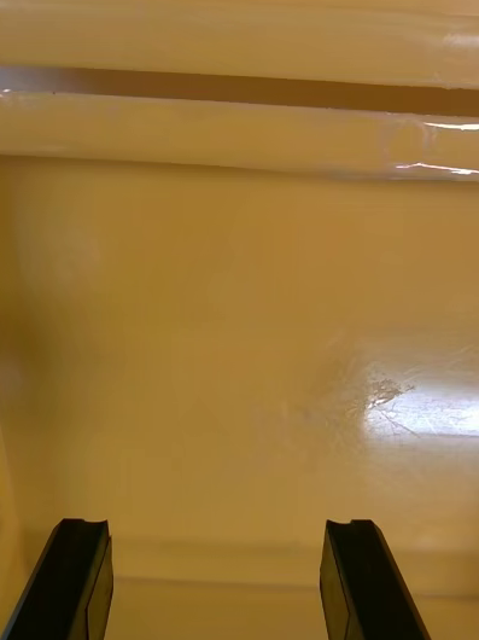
- distance camera the yellow bin located at (x=243, y=339)
Give it in centimeters. Don't use digits.
- twenty-two centimetres
- distance camera the spot at pixel (x=117, y=105)
Give it in centimeters. Don't use digits.
- eleven centimetres
- distance camera the spot at pixel (x=440, y=368)
Give it in centimeters. Don't use digits.
- twenty-three centimetres
- distance camera the spot at pixel (x=290, y=187)
Give it in centimeters. Don't use digits.
- nineteen centimetres
- distance camera the spot at pixel (x=460, y=638)
Give it in centimeters. Don't use digits.
- twenty-nine centimetres
- distance camera the spot at pixel (x=336, y=376)
Give it in centimeters. Don't use digits.
- twenty-three centimetres
- Distance of the spot at pixel (x=340, y=339) from the lens? Give it in centimeters. Don't use digits.
- twenty-two centimetres
- Is the gap between the camera and the spot at pixel (x=278, y=454) smaller than 20 centimetres?
- no
